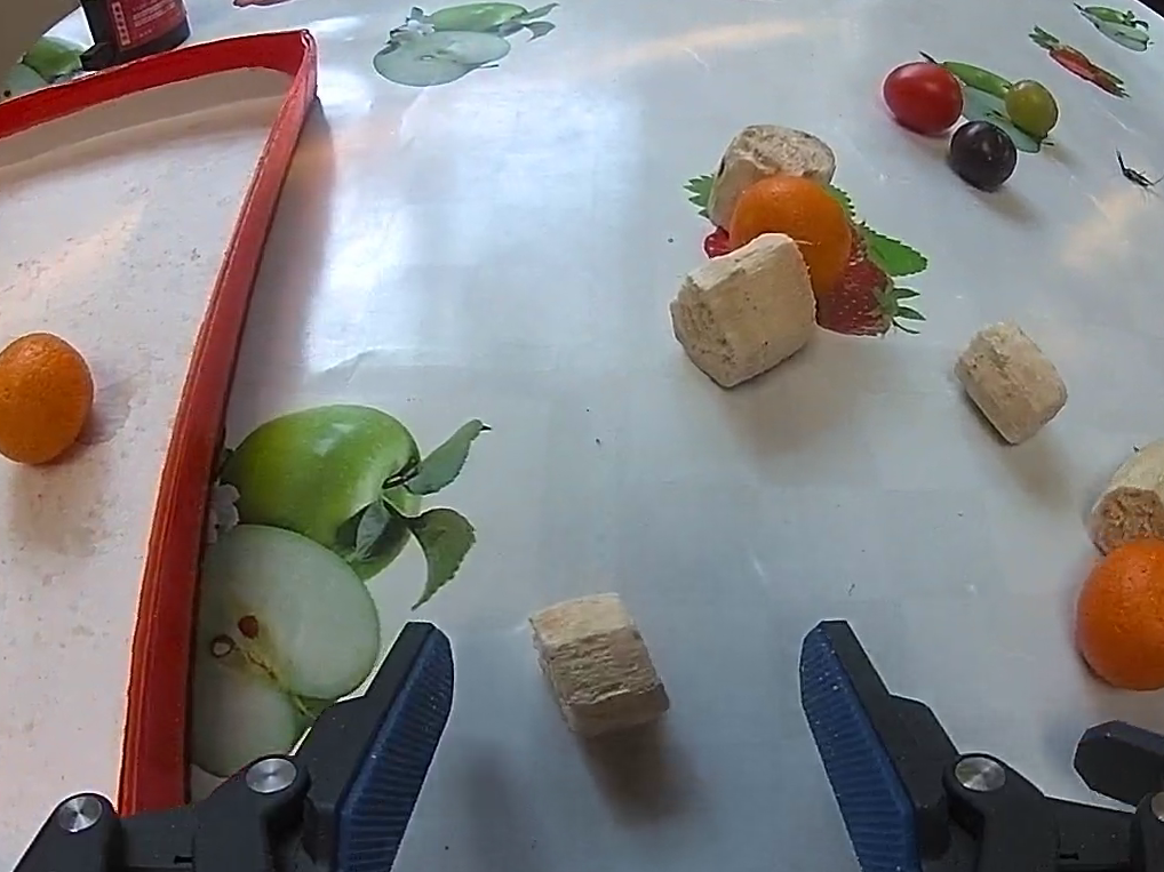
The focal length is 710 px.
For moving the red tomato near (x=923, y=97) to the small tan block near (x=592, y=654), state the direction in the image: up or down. down
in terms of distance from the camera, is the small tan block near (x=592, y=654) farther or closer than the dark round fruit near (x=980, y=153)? closer
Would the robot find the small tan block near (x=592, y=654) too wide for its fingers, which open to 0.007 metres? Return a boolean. True
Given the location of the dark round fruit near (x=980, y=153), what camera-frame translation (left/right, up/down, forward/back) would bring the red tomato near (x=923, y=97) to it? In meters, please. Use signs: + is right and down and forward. (+0.016, +0.029, -0.013)
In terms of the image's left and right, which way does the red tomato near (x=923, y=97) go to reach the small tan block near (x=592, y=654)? left
